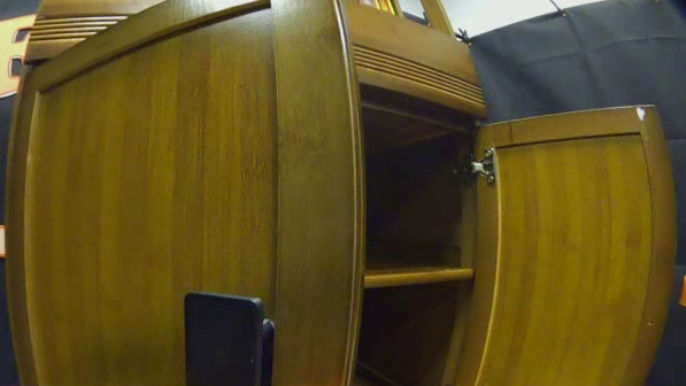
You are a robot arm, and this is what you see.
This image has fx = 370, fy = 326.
The image puts the surface at (74,247) at a depth of 200 mm.
The surface at (35,87) is at a depth of 228 mm.
Measured from the camera, the surface at (251,139) is 173 mm away.
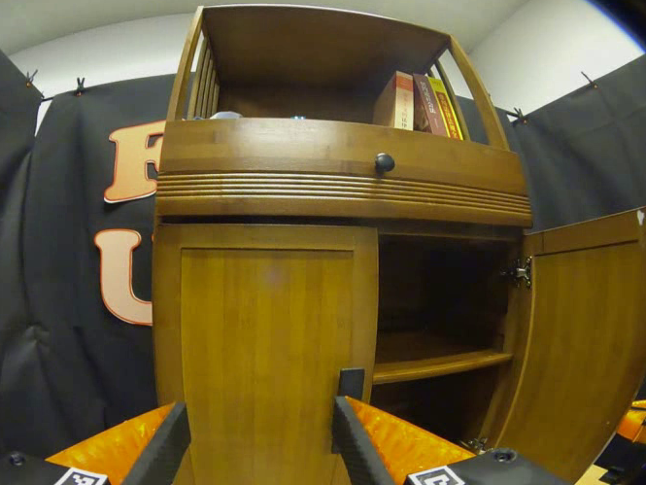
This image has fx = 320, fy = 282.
The image puts the surface at (436,133) at a depth of 592 mm.
The surface at (208,316) is at a depth of 341 mm.
Measured from the camera, the surface at (79,414) is 647 mm away.
